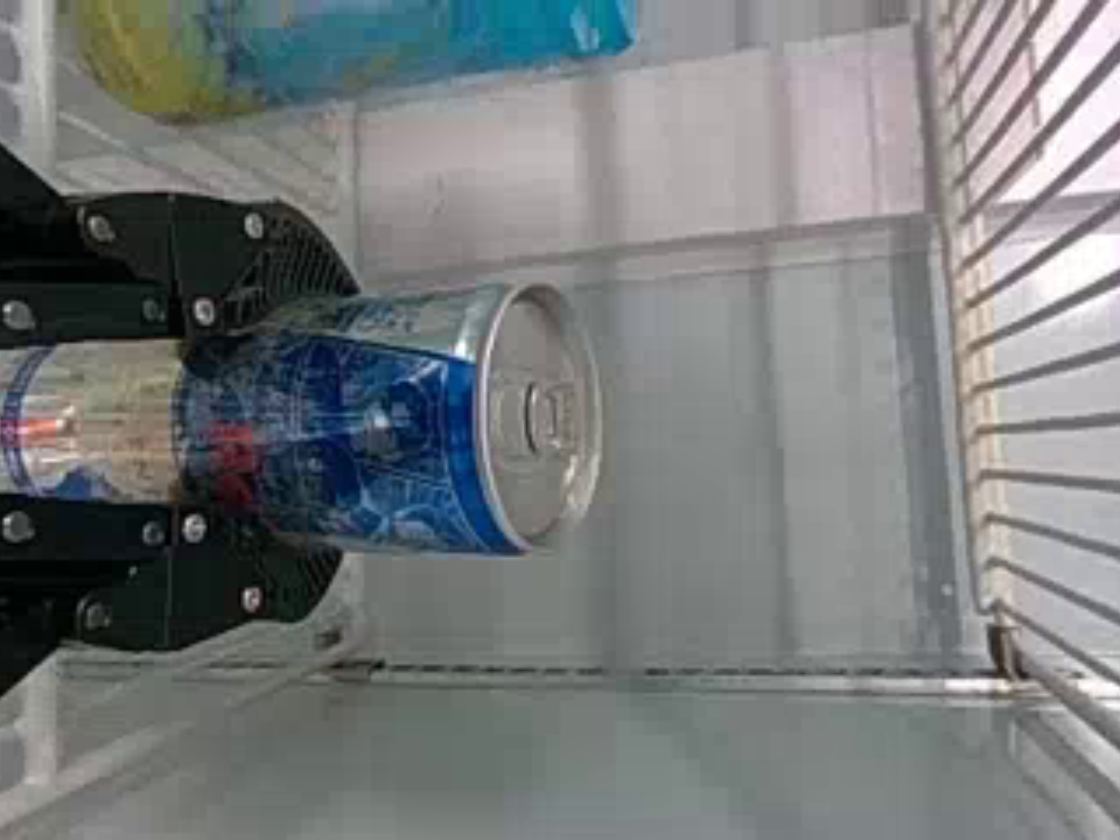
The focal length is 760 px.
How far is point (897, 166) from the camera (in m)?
0.32
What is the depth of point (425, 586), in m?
0.36
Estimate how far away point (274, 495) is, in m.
0.14
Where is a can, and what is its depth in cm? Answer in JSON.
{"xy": [386, 425], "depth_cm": 13.2}
